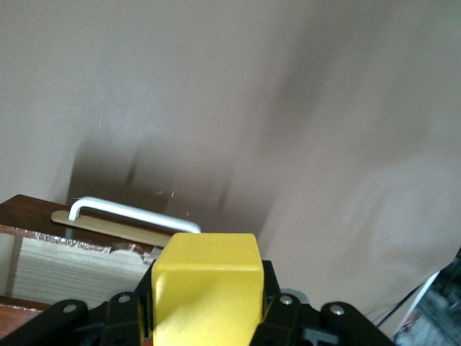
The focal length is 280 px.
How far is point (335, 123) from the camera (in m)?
0.505
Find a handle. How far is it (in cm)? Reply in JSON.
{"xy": [162, 220], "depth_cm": 36.5}
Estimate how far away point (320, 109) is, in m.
0.494
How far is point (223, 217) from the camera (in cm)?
54.3
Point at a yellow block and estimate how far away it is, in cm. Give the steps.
Pixel: (209, 274)
Endpoints: (153, 289), (262, 289)
Size in pixels = 262 - 153 = 109 px
Actual size ≈ 5.1 cm
Depth = focal length * actual size / size in pixels = 280 * 5.1 / 109 = 13.1 cm
